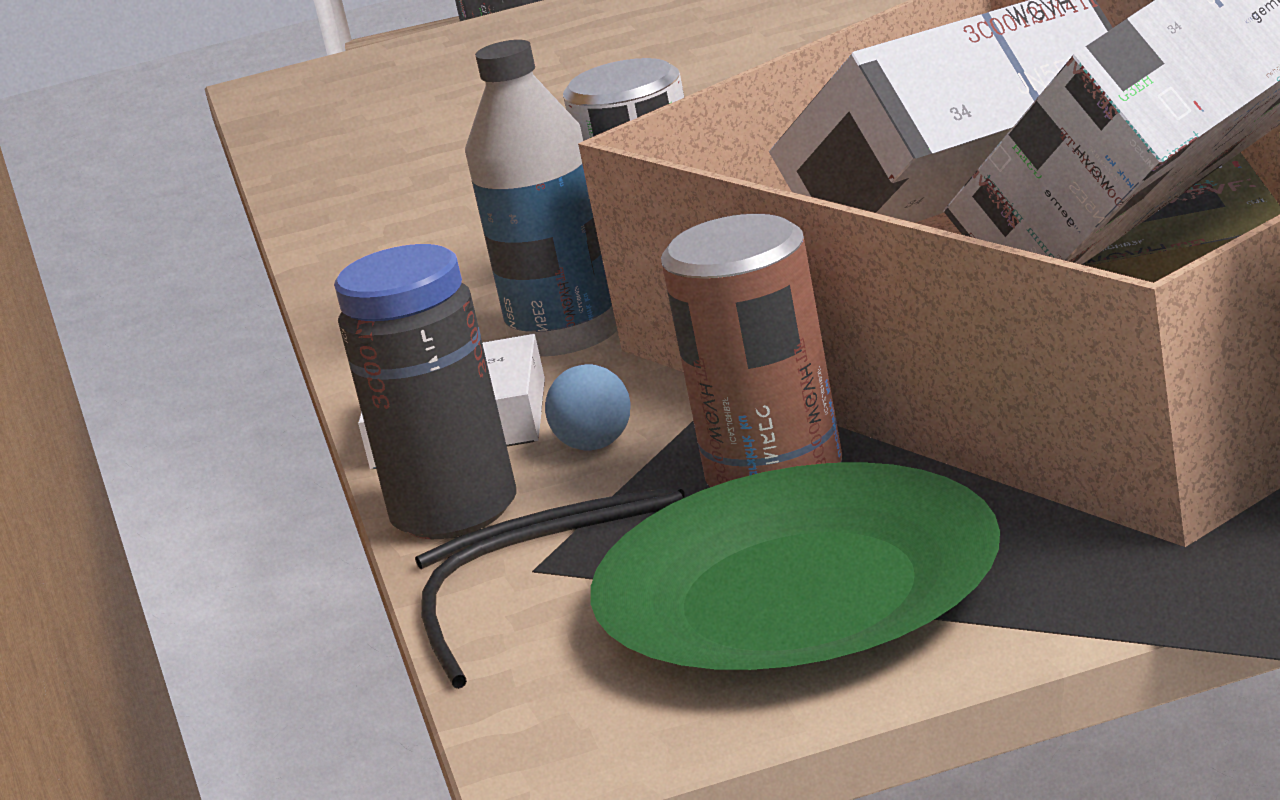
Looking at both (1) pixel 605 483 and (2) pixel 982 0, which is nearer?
(1) pixel 605 483

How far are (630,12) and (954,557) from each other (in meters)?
0.98

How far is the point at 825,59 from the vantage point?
145.5cm

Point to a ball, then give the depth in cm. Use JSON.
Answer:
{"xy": [587, 407], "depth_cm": 128.8}

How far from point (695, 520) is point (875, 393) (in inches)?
4.69

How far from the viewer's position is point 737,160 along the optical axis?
1.43 metres

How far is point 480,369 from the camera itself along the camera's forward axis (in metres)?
1.24

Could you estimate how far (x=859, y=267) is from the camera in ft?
3.99

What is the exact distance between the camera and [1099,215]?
1134 mm

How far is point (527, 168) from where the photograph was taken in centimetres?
138.7

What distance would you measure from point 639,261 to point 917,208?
0.15 meters

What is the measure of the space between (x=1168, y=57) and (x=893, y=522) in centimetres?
23.5

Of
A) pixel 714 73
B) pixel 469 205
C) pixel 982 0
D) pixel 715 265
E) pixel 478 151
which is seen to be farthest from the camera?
pixel 714 73

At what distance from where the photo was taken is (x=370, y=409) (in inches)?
48.50

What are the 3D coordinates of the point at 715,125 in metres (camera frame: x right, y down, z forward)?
(0.041, -0.148, 1.418)

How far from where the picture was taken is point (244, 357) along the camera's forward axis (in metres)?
3.98

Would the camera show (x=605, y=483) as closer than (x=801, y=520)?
No

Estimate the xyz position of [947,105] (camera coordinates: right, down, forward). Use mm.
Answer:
(154, -148, 1318)
